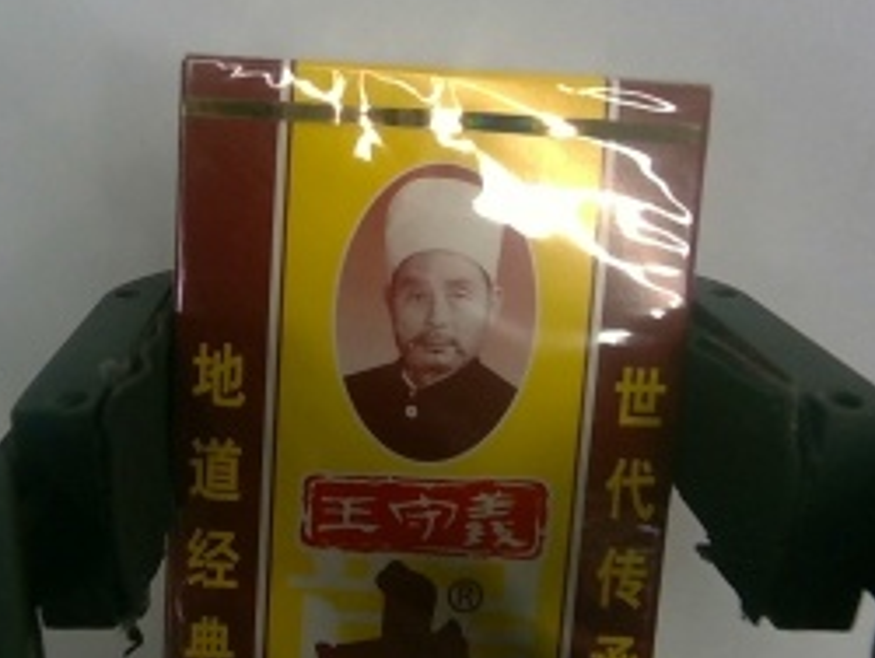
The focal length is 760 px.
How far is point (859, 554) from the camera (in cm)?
6.8
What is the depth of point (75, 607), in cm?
7.1
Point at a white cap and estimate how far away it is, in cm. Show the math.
Position in the image: (435, 222)
Edge pixels: (386, 223), (501, 231)
Size in the image = sqrt((501 - 386)^2 + (231 - 223)^2) = 115 px
True size ≈ 1.2 cm
Depth = focal length * true size / size in the image = 760 * 1.2 / 115 = 7.9 cm
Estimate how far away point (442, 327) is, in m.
0.082
